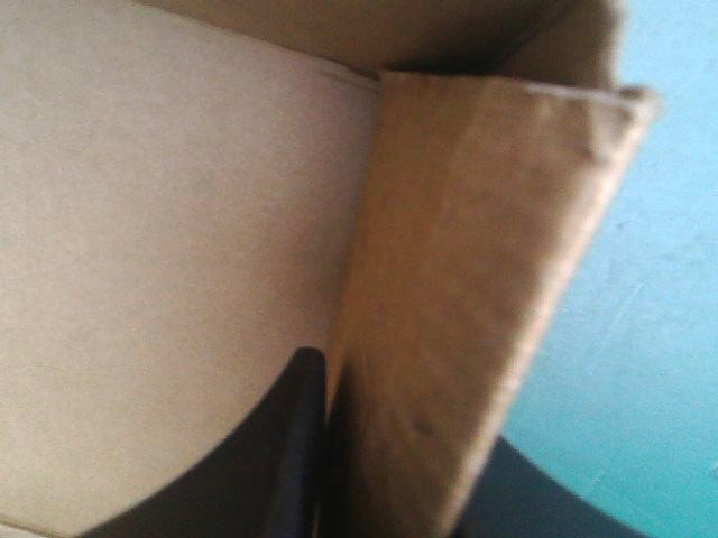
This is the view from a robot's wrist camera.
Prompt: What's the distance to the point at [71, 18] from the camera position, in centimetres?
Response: Approx. 14.9 centimetres

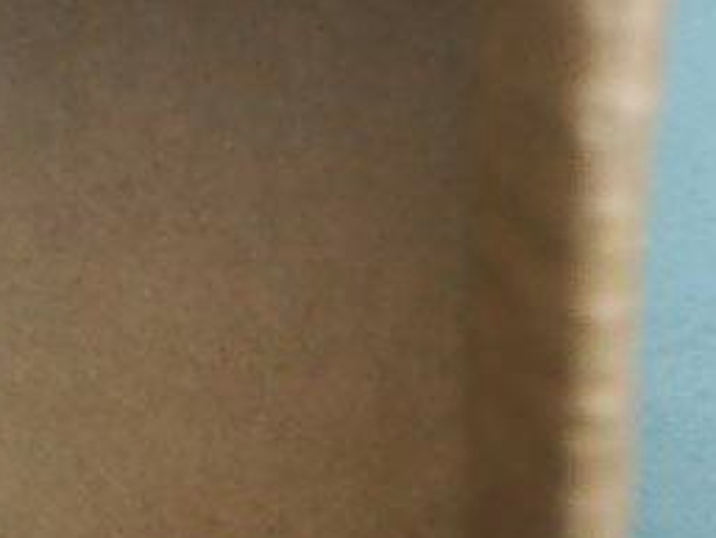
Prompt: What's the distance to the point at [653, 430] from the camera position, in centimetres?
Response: Approx. 39.8 centimetres

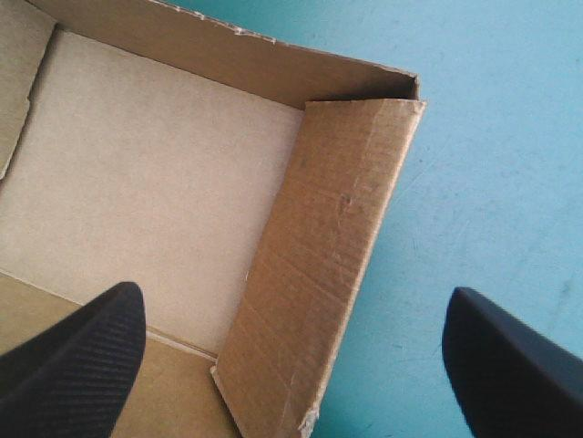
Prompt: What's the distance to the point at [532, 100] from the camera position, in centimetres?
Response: Approx. 28.9 centimetres

